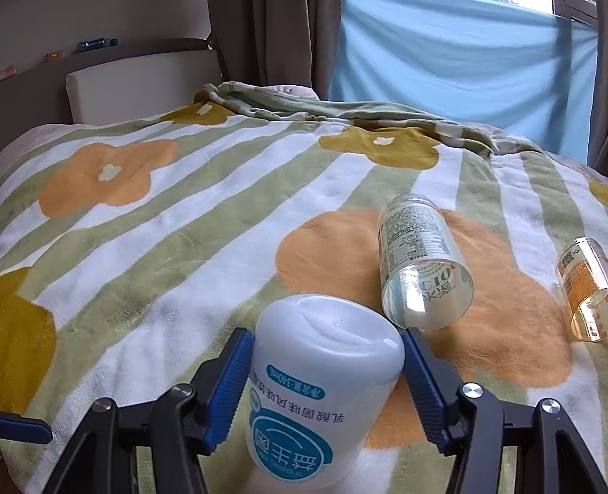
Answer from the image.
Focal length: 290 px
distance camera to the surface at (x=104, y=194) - 38 cm.
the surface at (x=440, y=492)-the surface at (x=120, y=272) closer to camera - The surface at (x=440, y=492).
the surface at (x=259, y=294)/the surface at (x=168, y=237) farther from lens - The surface at (x=168, y=237).
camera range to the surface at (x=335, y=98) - 112 cm.
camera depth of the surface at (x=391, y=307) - 18 cm.
